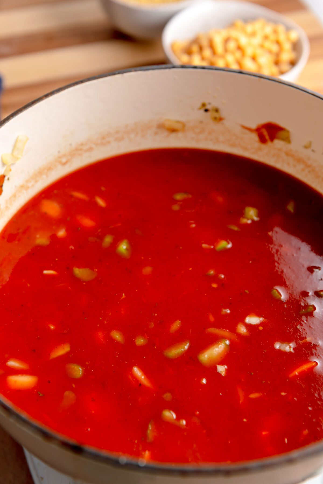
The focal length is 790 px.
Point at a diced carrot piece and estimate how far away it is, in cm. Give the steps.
Pixel: (222, 333)
Endpoints: (206, 329), (238, 338)
Apparent size = √((238 − 206)² + (338 − 329)²) = 33 px
Actual size ≈ 2.1 cm
Depth = focal length × actual size ÷ apparent size = 790 × 2.1 ÷ 33 = 50.3 cm
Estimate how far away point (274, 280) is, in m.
0.521
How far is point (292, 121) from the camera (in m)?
0.563
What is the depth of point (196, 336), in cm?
49.2
